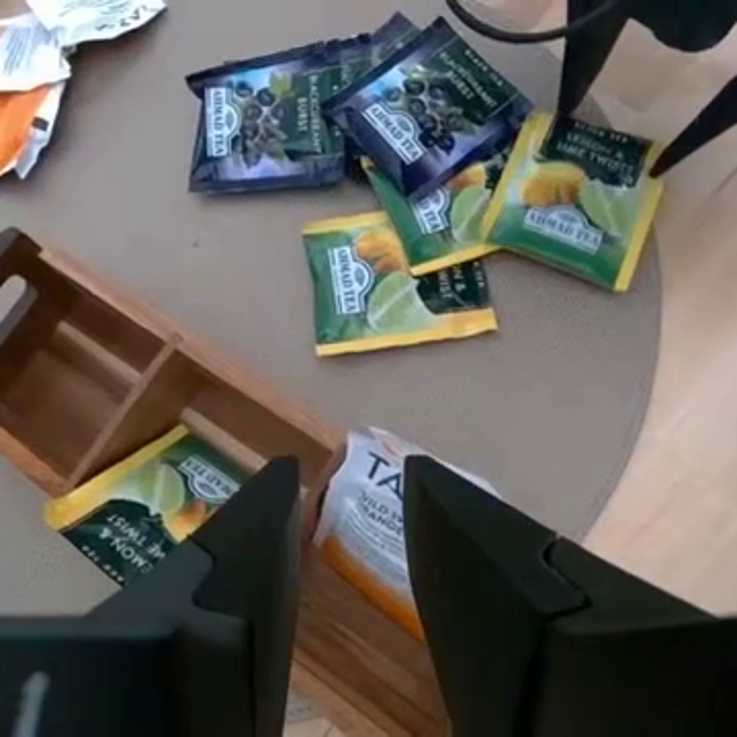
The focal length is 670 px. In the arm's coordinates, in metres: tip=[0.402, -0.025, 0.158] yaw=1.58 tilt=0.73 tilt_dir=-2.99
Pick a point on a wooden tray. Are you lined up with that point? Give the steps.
Wooden tray: at (87, 375)
Spot straight below the gripper: (370, 557)
Gap right in the picture ≈ -0.124 m
Gap up in the picture ≈ 0.085 m
Picture right, in the arm's axes = (cos(yaw), sin(yaw)) = (cos(1.58), sin(1.58)) = (-0.009, 1.000)
Picture up, in the arm's axes = (-sin(yaw), cos(yaw)) = (-1.000, -0.009)
Move = gap right × picture right + gap up × picture up = -0.124 × (-0.009, 1.000) + 0.085 × (-1.000, -0.009) = (-0.084, -0.125) m
New position = tip + move = (0.402, -0.025) + (-0.084, -0.125) = (0.318, -0.150) m
Length of the move = √((-0.084)² + (-0.125)²) = 0.151 m
Lined up (within 0.02 m)? 0.151 ≥ 0.02, so no
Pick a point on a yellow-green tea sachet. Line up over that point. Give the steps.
Yellow-green tea sachet: at (578, 195)
Spot straight below the gripper: (370, 557)
Gap right in the picture ≈ 0.094 m
Gap up in the picture ≈ 0.151 m
Picture right, in the arm's axes = (cos(yaw), sin(yaw)) = (cos(1.58), sin(1.58)) = (-0.009, 1.000)
Picture up, in the arm's axes = (-sin(yaw), cos(yaw)) = (-1.000, -0.009)
Move = gap right × picture right + gap up × picture up = 0.094 × (-0.009, 1.000) + 0.151 × (-1.000, -0.009) = (-0.152, 0.093) m
New position = tip + move = (0.402, -0.025) + (-0.152, 0.093) = (0.250, 0.068) m
Length of the move = √((-0.152)² + 0.093²) = 0.178 m
Lined up before the move (within 0.02 m)? 0.178 ≥ 0.02, so no
